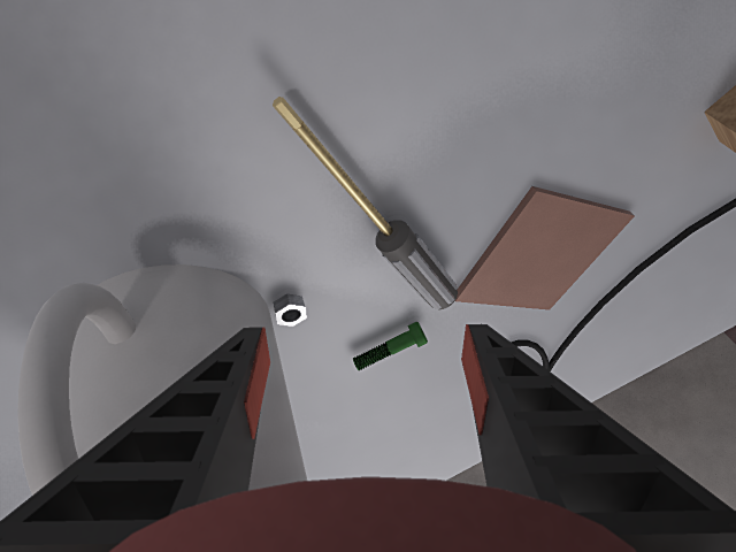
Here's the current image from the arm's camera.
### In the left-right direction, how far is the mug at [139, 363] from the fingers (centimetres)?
left 7.0 centimetres

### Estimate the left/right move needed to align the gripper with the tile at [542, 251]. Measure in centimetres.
right 8.6 centimetres

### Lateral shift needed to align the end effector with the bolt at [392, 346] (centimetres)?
right 1.4 centimetres

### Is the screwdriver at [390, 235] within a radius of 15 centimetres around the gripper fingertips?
yes

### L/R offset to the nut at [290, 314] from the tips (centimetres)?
left 3.3 centimetres

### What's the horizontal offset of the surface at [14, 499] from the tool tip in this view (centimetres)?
left 18.6 centimetres

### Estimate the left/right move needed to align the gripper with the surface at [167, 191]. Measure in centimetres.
left 6.5 centimetres

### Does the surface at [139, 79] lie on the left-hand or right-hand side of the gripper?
left

